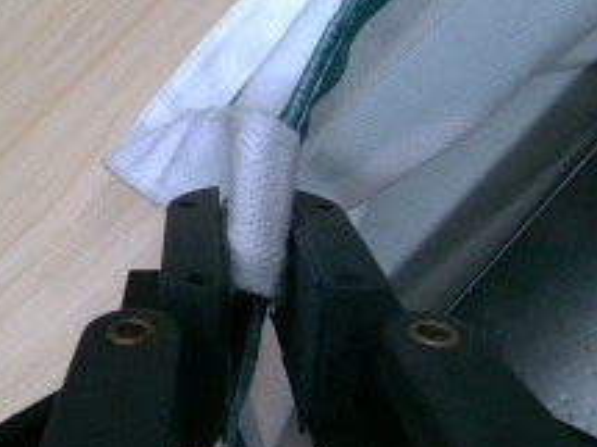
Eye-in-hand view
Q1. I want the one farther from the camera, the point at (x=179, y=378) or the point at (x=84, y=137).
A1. the point at (x=84, y=137)

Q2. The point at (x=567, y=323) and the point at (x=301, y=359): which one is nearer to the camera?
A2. the point at (x=301, y=359)

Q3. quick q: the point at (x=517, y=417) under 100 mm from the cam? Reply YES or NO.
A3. YES

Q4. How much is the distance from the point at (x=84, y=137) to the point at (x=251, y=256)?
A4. 171 mm

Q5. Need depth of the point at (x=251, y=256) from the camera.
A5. 100 mm

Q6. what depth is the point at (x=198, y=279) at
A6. 86 mm

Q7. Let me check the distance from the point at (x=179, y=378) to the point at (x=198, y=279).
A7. 22 mm

